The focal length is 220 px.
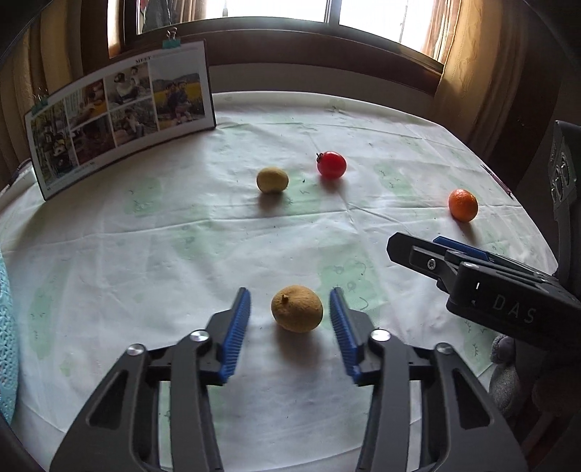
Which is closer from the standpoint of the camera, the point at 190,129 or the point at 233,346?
the point at 233,346

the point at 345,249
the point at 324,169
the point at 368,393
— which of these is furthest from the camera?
the point at 324,169

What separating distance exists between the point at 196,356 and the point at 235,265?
0.09 m

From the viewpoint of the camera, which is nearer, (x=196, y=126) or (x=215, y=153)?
(x=215, y=153)

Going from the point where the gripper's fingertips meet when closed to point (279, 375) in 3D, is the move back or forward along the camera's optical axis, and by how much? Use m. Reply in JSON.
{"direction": "back", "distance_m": 0.025}

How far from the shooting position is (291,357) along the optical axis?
4.44 inches

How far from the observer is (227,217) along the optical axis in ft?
0.57

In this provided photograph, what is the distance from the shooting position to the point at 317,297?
117mm

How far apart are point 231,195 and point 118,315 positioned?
13.7cm

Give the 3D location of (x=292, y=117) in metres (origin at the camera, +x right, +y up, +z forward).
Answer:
(0.008, 0.193, 0.318)

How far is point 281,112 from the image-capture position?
32.9cm

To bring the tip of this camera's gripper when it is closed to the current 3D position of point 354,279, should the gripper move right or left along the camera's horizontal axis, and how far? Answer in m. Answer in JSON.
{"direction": "right", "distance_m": 0.047}

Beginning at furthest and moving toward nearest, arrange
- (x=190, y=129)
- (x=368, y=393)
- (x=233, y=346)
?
(x=190, y=129) > (x=368, y=393) > (x=233, y=346)

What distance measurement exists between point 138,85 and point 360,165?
308 millimetres

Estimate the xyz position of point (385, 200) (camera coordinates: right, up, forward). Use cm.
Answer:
(9.9, 3.9, 20.8)

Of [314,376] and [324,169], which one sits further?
[324,169]

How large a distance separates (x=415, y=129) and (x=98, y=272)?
562mm

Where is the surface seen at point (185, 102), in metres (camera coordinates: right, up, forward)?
(-0.140, 0.186, 0.239)

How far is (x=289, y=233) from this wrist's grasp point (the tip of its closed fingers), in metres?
0.06

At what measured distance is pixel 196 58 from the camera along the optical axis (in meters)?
0.21

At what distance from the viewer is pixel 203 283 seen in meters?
0.14

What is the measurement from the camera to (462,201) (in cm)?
18.9

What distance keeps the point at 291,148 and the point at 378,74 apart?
2.052 ft

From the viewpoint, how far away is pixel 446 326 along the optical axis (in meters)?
0.13

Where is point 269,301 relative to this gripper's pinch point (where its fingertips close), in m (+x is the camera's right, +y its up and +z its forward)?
(-0.011, -0.004, 0.003)

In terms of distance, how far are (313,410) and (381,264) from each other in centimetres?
11.3

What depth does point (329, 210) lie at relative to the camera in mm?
191
